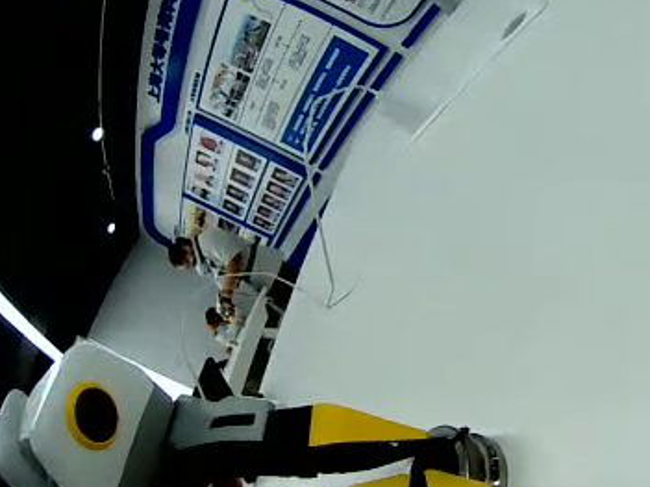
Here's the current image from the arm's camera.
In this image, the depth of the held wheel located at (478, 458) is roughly 11.1 cm.
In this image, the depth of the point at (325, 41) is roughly 212.0 cm.
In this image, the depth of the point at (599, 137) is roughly 14.3 cm.
